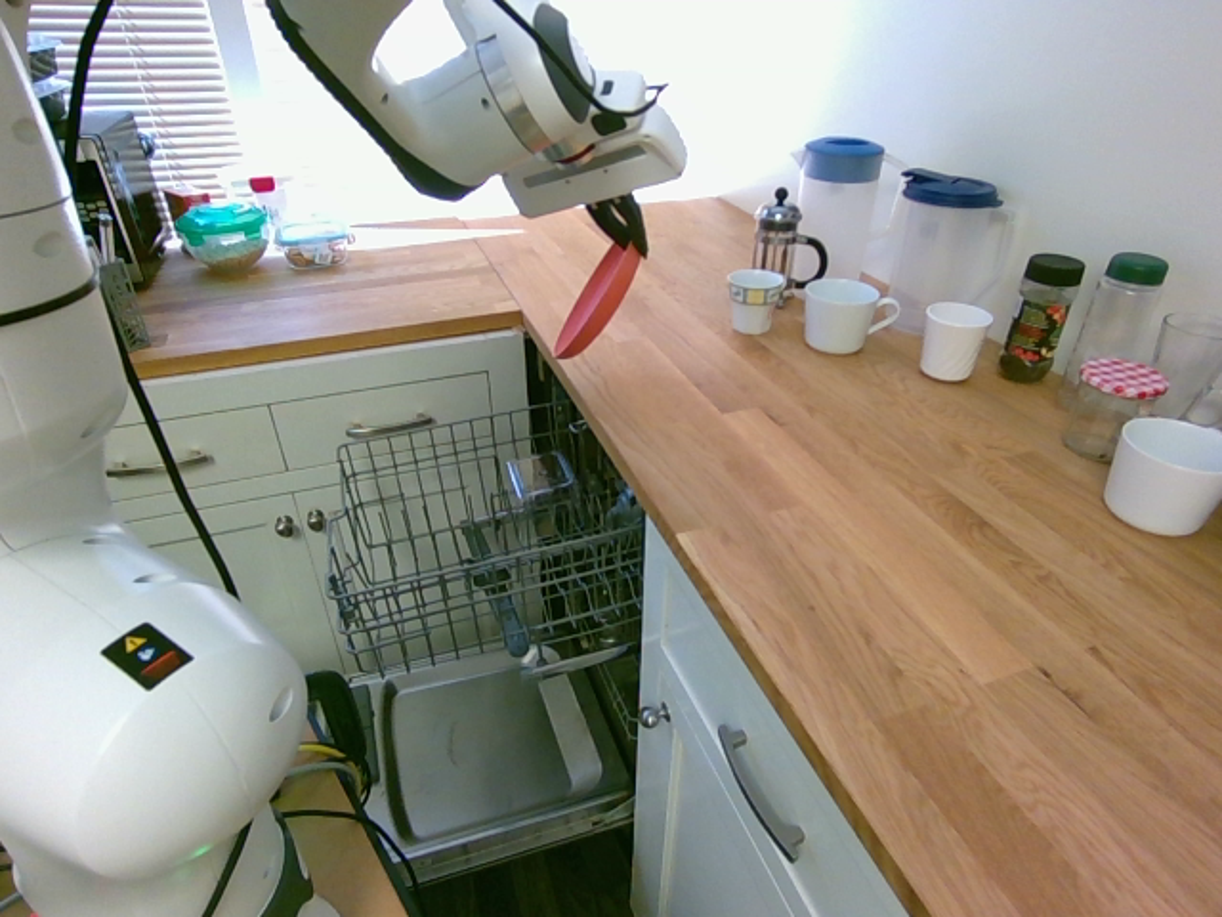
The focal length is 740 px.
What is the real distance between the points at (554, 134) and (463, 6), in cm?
12.5
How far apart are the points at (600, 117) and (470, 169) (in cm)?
14.6
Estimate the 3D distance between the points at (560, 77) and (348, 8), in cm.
19.1
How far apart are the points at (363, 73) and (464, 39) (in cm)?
18.2
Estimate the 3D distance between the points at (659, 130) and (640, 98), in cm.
3.4
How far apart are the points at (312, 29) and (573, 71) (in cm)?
20.9
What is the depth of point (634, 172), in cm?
74.8
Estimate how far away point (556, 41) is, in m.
0.57
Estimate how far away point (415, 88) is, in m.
0.59
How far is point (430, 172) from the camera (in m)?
0.61
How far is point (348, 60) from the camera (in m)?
0.47
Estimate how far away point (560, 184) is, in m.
0.78
